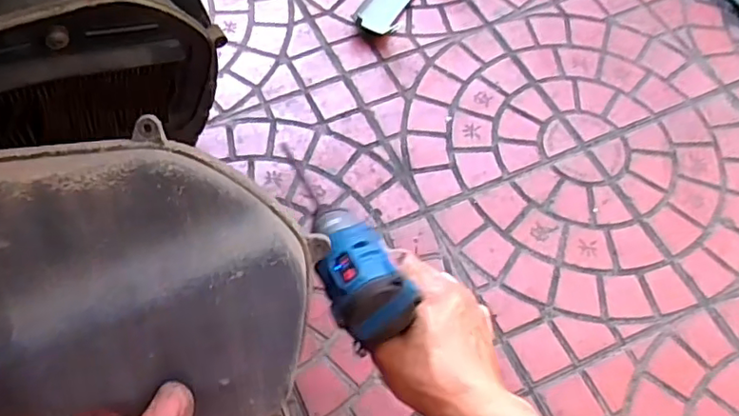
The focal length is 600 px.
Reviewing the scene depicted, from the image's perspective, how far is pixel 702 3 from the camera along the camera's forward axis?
1.016 metres

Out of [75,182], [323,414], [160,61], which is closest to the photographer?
[75,182]

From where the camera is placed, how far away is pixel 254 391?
330 millimetres

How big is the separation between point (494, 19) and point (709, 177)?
15.00 inches

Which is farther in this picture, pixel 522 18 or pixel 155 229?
pixel 522 18

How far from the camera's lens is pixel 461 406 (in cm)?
38.6

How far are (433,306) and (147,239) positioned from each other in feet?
0.676

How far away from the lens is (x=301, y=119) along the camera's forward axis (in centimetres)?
84.5

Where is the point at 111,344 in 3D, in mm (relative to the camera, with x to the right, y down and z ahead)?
(-131, 69, 291)

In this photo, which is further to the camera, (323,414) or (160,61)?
(323,414)

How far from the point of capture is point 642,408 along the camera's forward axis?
70.2 cm

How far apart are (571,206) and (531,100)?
0.174 m

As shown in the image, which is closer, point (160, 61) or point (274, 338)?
point (274, 338)

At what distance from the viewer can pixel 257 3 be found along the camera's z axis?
952mm

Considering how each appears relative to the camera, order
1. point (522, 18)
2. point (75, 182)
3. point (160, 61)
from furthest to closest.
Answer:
point (522, 18) > point (160, 61) > point (75, 182)

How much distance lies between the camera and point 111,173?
0.985ft

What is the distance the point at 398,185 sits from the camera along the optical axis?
2.646 ft

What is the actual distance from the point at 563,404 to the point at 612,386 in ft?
0.202

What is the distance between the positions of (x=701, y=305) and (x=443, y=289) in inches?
18.87

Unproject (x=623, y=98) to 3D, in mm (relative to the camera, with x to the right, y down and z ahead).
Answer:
(363, -157, 914)

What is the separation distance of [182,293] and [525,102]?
705mm

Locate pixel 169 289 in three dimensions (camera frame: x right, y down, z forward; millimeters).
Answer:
(-103, 42, 298)

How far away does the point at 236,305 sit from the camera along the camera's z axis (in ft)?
1.030
